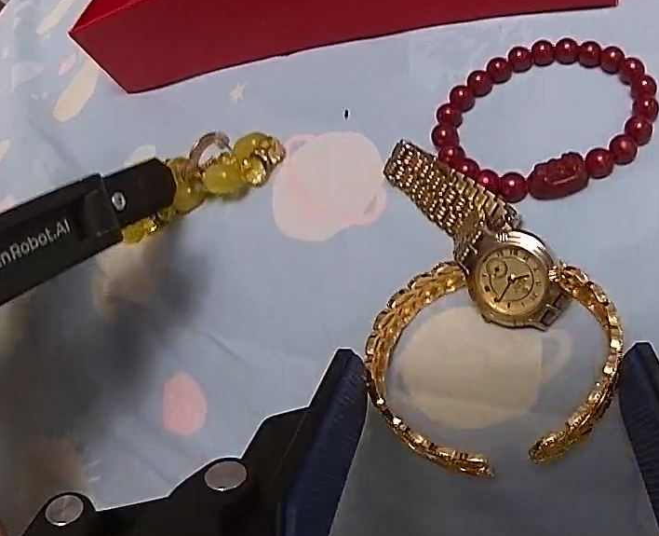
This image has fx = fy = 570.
range the gold watch seen at x=510, y=278 to the gold cuff seen at x=490, y=366 (mm) ... 21
range to the gold watch seen at x=510, y=278 (mm) ... 130
straight-line distance the spot at x=125, y=382 to the spot at x=316, y=98 (mm) ... 121
distance from camera to the gold cuff seen at x=490, y=366 (mm) ... 131
